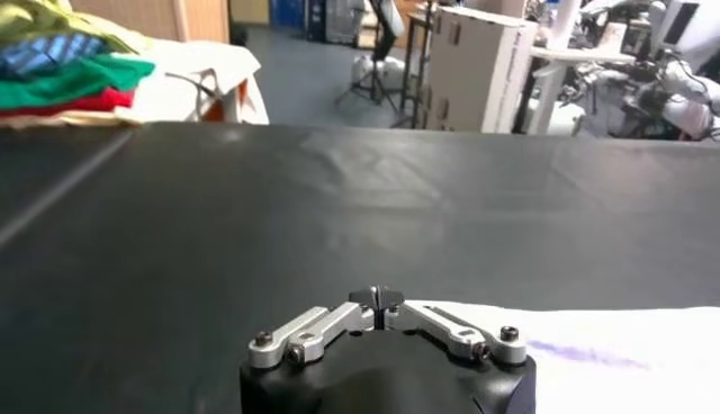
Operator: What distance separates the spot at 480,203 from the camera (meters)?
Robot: 0.364 meters
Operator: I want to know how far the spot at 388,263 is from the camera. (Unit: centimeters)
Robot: 28.0 centimeters
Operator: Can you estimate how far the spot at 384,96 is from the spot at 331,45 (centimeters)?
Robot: 250.3 centimeters
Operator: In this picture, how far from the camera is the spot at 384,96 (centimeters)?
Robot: 342.6 centimeters
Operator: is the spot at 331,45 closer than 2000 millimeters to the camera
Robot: nope
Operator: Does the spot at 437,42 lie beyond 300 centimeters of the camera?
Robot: nope
